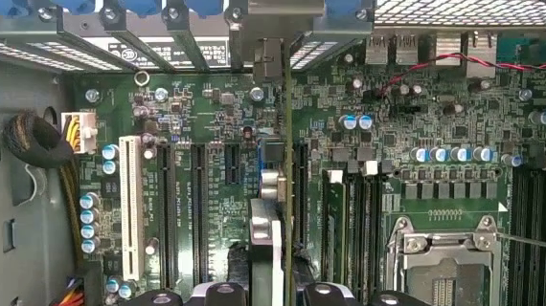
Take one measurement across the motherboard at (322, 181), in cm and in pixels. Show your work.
True size ≈ 28.3 cm
Edges: (80, 163), (513, 196)
Size in the image = √((513 - 80)² + (196 - 163)²) = 434 px
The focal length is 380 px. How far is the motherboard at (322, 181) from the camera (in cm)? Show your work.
Depth = focal length · true size / size in the image = 380 · 28.3 / 434 = 24.8 cm
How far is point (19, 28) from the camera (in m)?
0.126
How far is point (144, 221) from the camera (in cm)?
23.9
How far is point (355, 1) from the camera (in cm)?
11.6
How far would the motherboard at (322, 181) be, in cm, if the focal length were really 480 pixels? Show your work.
Depth = focal length · true size / size in the image = 480 · 28.3 / 434 = 31.3 cm
